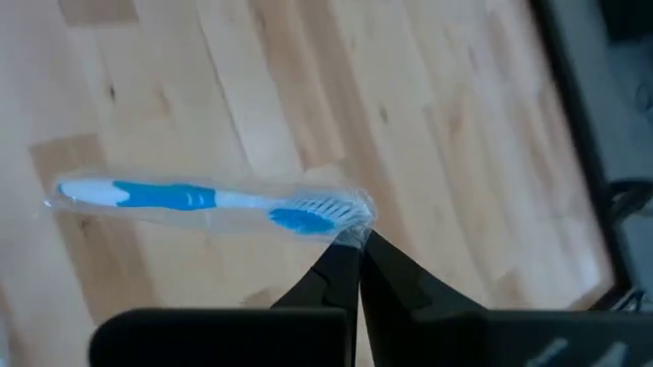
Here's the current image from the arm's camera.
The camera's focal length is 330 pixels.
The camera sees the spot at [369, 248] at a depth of 8.8 cm.
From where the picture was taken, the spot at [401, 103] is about 34.5 cm away.
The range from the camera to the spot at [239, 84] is 27.5 cm.
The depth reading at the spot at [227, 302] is 25.3 cm.
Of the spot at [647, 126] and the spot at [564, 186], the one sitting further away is the spot at [647, 126].
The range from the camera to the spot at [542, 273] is 40.8 cm.
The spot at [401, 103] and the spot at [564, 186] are 28.2 cm apart.
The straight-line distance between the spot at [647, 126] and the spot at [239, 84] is 320.5 cm.
